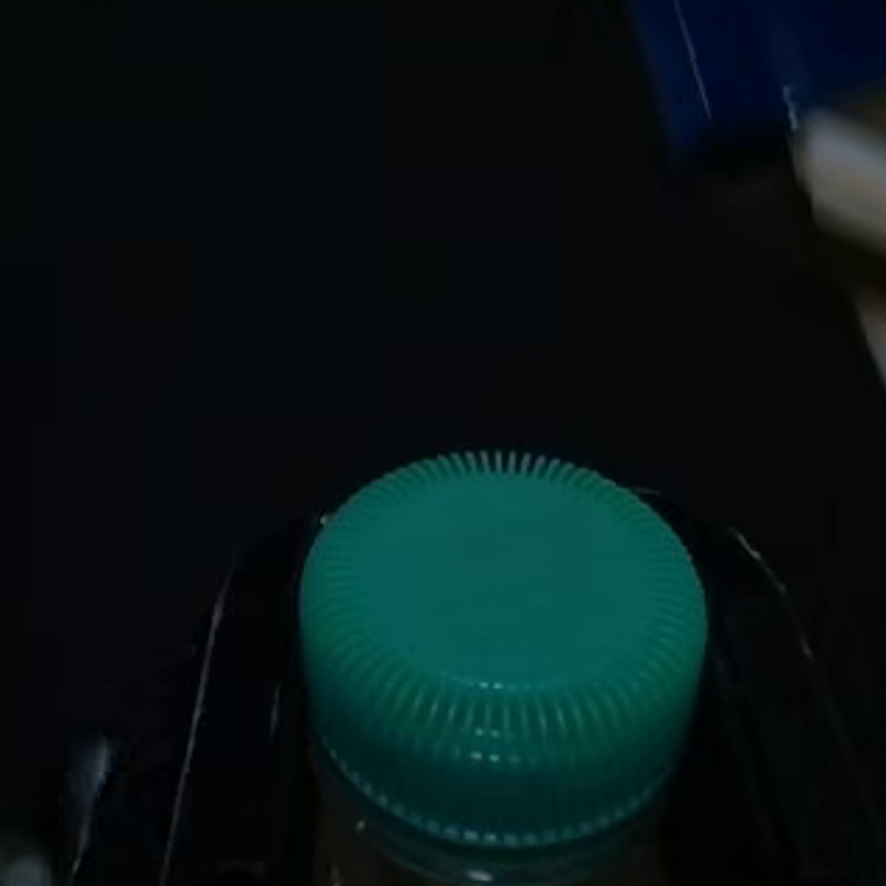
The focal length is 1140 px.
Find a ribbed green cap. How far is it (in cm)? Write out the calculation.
Pixel: (502, 614)
Endpoints: (305, 660), (700, 660)
Size in the image = 700 - 305 = 395 px
True size: about 2.5 cm
Depth = focal length * true size / size in the image = 1140 * 2.5 / 395 = 7.2 cm
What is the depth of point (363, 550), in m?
0.077
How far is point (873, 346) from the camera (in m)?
0.734
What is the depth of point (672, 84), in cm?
76.4
